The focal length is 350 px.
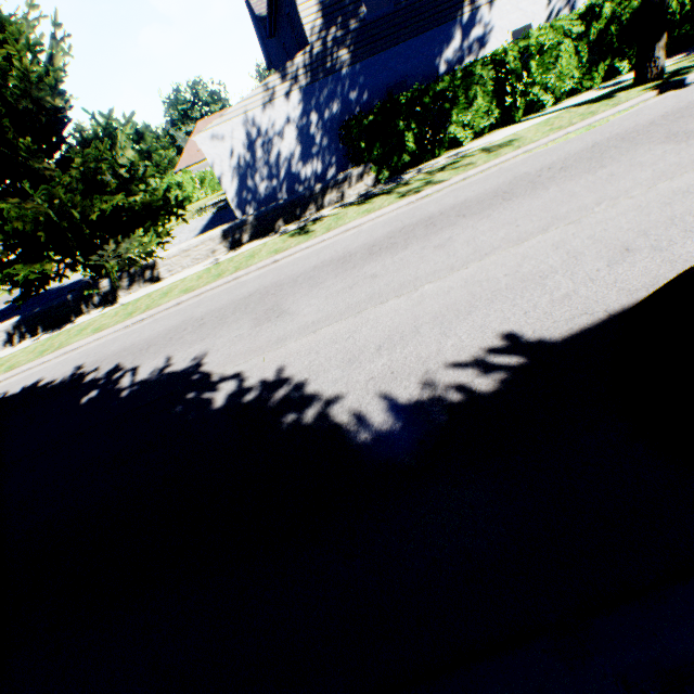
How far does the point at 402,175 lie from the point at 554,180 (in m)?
5.67

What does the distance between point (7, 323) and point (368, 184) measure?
12609 millimetres

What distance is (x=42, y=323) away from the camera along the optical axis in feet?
37.7

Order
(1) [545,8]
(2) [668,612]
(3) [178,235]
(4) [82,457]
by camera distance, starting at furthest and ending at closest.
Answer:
(3) [178,235] → (1) [545,8] → (4) [82,457] → (2) [668,612]

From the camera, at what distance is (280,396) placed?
14.0ft

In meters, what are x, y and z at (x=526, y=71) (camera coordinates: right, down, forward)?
(6.00, -9.23, 11.60)

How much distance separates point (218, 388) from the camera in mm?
4930

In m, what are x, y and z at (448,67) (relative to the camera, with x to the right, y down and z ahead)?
(3.81, -10.48, 13.02)

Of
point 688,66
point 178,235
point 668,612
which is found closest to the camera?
point 668,612

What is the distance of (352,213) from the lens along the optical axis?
967 centimetres

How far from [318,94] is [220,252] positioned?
696 centimetres

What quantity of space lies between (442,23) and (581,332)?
1451 cm

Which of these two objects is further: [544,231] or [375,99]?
[375,99]

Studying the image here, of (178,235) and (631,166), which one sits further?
(178,235)

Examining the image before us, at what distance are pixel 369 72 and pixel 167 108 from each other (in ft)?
193

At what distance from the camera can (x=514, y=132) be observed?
1041cm

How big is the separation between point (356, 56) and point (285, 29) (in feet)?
18.4

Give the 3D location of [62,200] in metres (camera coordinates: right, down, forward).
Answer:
(-7.64, -3.94, 9.31)

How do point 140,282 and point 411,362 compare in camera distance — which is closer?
point 411,362

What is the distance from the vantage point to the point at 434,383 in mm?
3523

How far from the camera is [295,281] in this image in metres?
7.30

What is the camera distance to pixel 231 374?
201 inches

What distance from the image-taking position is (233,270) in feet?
30.6
